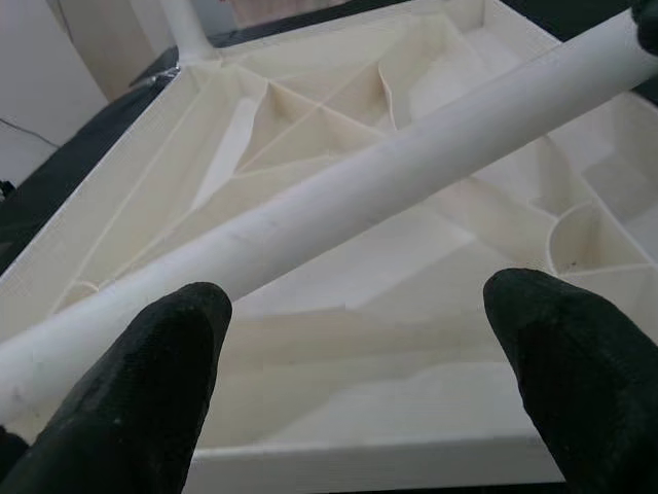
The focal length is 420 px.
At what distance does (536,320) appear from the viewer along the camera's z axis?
0.255 ft

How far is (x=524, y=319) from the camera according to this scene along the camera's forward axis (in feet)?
0.27

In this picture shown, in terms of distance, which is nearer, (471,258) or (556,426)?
(556,426)

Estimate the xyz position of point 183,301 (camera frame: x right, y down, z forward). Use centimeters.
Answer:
(-3.0, 1.1, 8.5)

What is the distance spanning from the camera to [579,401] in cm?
6.7

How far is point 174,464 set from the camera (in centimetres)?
6.8

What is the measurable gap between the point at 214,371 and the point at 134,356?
25 mm

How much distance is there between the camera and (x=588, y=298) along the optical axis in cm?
7.4

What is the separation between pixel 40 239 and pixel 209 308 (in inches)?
6.42

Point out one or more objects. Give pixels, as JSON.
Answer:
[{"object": "leg", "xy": [339, 196]}]

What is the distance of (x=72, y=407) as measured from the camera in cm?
6.1

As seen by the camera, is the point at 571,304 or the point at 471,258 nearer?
the point at 571,304

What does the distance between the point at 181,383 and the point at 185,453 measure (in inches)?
0.49

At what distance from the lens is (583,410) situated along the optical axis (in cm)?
6.6

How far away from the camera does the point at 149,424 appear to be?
64 millimetres

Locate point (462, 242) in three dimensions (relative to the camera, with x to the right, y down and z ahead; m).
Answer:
(0.062, -0.002, 0.203)
